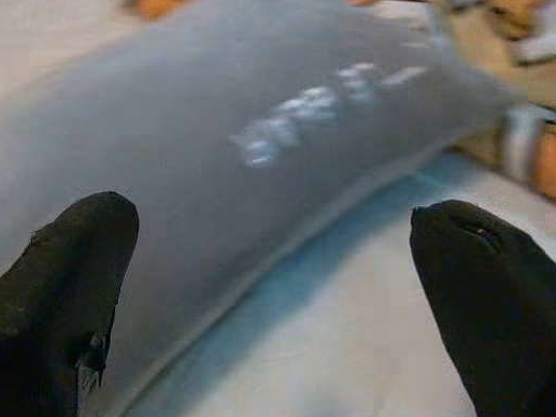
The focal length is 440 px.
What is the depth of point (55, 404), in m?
0.064
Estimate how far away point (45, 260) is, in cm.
6.9
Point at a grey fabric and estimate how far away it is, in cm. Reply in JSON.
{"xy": [147, 120], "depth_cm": 22.1}
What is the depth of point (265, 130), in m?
0.230
